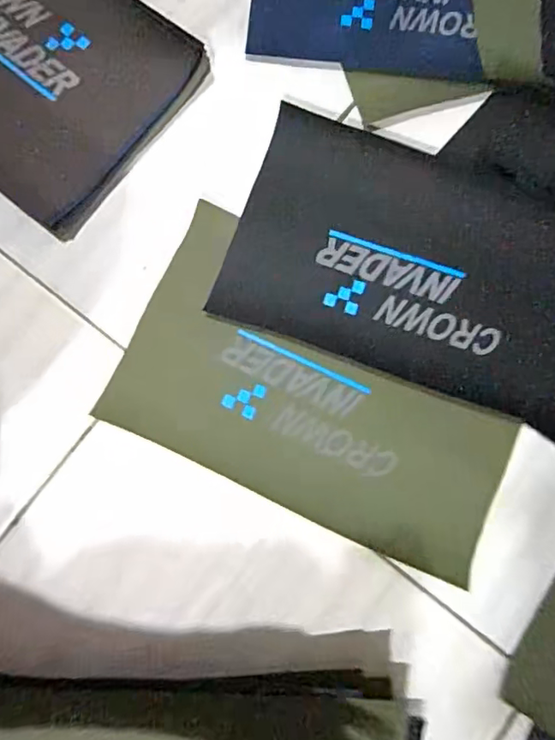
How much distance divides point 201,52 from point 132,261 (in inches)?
7.61

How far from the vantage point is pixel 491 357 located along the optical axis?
470 mm

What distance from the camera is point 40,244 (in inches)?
18.98

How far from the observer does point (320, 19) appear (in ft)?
1.591

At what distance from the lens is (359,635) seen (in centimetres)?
46.5

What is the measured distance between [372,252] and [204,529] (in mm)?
268

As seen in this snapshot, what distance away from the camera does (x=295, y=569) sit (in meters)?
0.466

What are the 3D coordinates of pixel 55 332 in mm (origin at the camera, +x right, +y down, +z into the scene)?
(-186, -33, 470)

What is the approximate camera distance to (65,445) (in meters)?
0.468

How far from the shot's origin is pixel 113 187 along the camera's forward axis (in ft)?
1.571

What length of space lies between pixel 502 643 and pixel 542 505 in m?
0.111

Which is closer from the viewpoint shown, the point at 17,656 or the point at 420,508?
the point at 17,656

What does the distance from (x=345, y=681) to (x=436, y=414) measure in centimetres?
23.1

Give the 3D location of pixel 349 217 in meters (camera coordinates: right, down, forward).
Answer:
(0.063, -0.134, 0.475)

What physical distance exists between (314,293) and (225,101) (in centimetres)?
19.3

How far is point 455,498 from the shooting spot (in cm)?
50.7

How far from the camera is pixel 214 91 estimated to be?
482mm

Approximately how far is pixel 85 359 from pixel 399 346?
0.262m

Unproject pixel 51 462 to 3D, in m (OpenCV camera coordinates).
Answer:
(-0.183, 0.072, 0.470)
